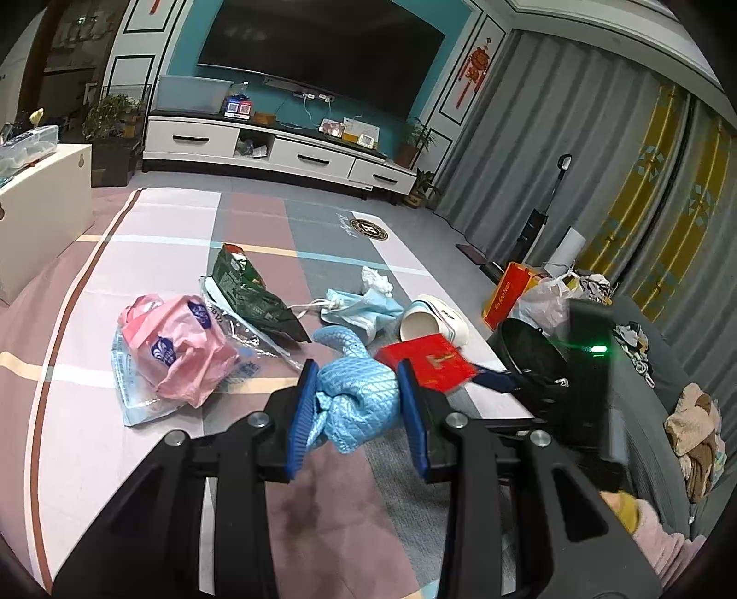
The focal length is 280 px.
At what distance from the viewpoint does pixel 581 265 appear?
154.3 centimetres

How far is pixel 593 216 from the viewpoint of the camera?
1428 millimetres

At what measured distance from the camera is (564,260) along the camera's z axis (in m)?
1.509

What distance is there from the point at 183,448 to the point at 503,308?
4.691 feet

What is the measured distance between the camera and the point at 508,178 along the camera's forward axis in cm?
203.8

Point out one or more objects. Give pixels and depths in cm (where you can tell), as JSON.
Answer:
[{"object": "pink plastic bag", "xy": [180, 349], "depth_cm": 13.4}, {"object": "white low table", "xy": [36, 207]}, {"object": "light blue cloth", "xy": [354, 396], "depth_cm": 10.5}]

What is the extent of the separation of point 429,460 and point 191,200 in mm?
489

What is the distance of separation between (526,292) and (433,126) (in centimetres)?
188.5

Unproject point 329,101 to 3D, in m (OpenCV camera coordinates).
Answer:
(-0.205, -1.427, 1.707)

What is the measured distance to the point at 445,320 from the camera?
33.4 centimetres

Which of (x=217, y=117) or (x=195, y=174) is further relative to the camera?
(x=195, y=174)

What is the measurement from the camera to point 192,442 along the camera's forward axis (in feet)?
0.211

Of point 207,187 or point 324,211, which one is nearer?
point 324,211

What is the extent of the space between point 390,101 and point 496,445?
2.392 metres

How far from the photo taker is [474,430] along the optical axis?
0.067 metres

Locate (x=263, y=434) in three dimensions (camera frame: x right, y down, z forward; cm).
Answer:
(-2.6, 3.9, 7.0)

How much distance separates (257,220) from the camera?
0.421 m
